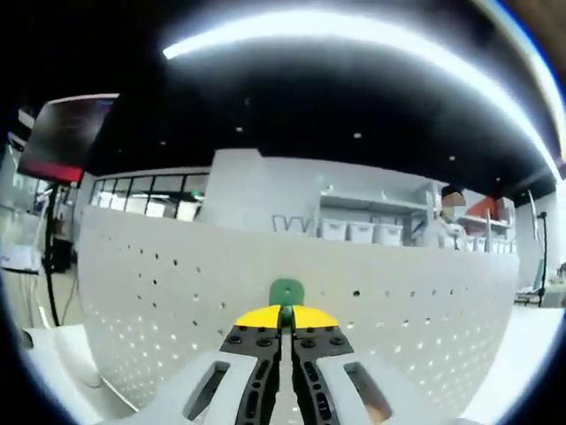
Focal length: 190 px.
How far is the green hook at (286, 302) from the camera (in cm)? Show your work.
Actual size ≈ 2.4 cm
Endpoints: (268, 300), (303, 305)
Size in the image = √((303 − 268)² + (305 − 300)²) = 35 px
Depth = focal length × actual size / size in the image = 190 × 2.4 / 35 = 13.0 cm
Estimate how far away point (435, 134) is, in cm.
180.6
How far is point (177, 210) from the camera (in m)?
3.361
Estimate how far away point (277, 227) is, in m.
2.668
